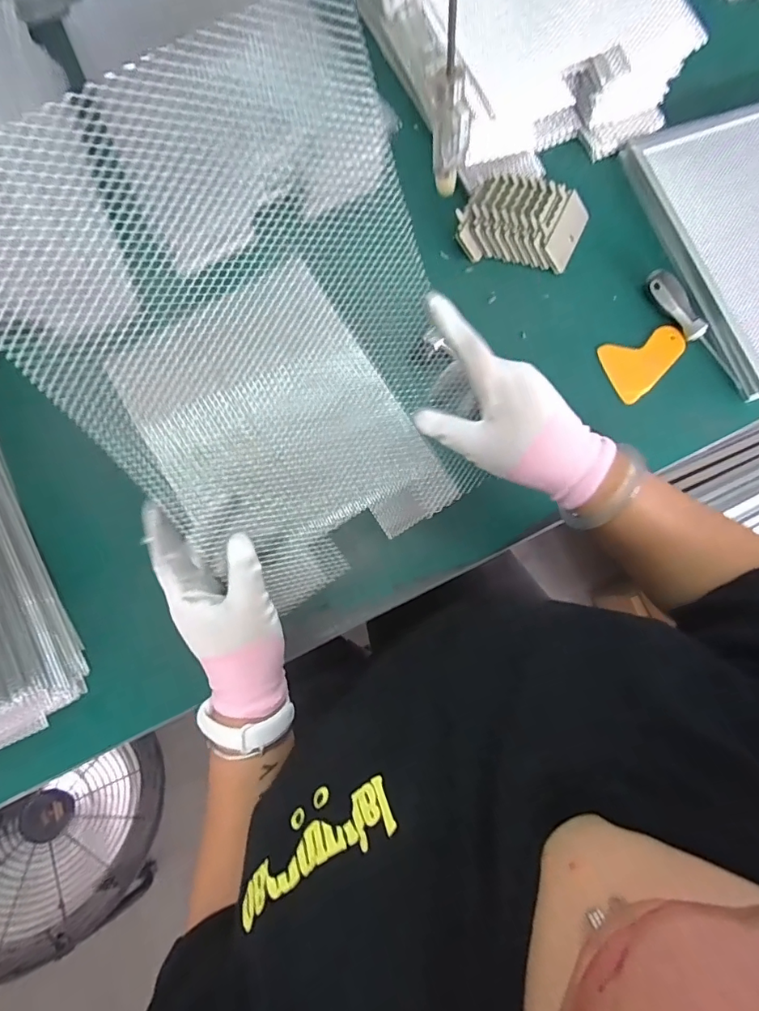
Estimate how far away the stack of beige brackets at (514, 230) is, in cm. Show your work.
Edges: (457, 218), (589, 218)
Actual size ≈ 15.3 cm
Size in the image = 589 − 457 = 132 px
Focal length ≈ 480 px
Depth = focal length × actual size / size in the image = 480 × 15.3 / 132 = 55.6 cm
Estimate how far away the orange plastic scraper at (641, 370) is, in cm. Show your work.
Edges: (608, 380), (686, 341)
Actual size ≈ 9.9 cm
Size in the image = √((686 − 608)² + (380 − 341)²) = 87 px
Depth = focal length × actual size / size in the image = 480 × 9.9 / 87 = 54.6 cm
